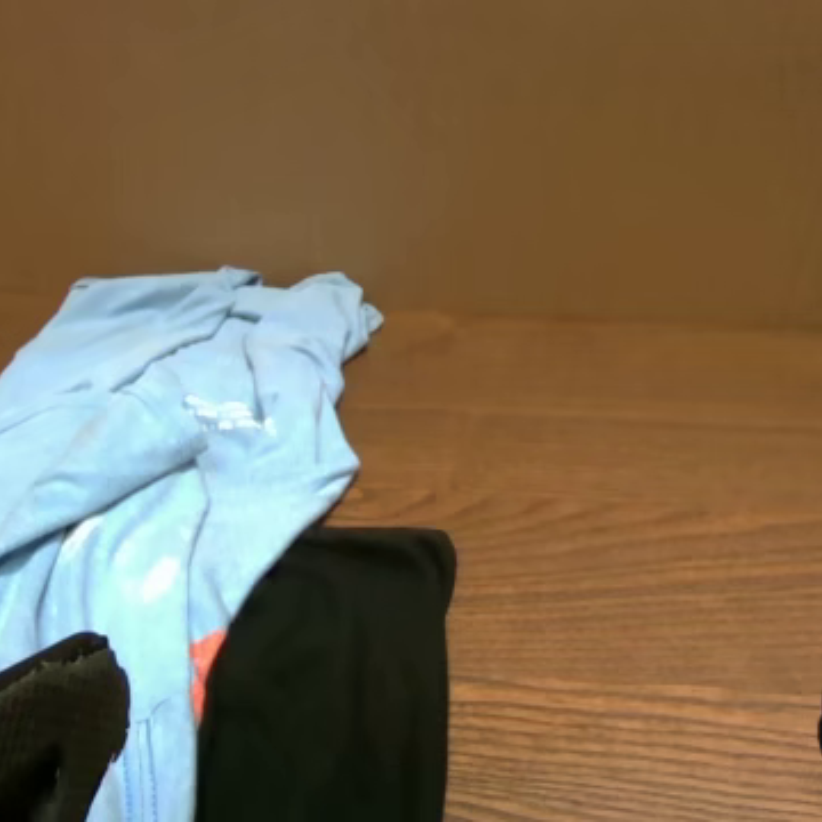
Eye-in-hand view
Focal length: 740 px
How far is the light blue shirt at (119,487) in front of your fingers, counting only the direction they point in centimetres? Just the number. 20.8
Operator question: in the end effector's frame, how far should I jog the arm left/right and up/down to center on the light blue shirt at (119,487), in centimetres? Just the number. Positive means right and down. (-15.7, 10.2)
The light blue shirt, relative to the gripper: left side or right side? left
